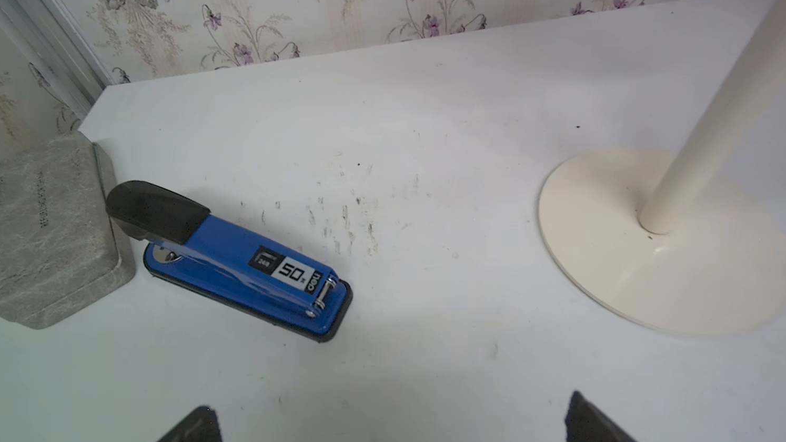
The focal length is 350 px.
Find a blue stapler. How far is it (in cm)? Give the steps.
Position in the image: (245, 270)
Edges: (105, 205), (342, 320)
Size in pixels = √((342 − 105)² + (320 − 205)²) = 263 px
Actual size ≈ 14.9 cm
Distance = focal length × actual size / size in pixels = 350 × 14.9 / 263 = 19.8 cm
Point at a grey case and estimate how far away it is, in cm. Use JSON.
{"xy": [48, 227], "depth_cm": 23.8}
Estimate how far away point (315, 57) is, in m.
0.403
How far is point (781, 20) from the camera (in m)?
0.131
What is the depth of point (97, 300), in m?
0.237
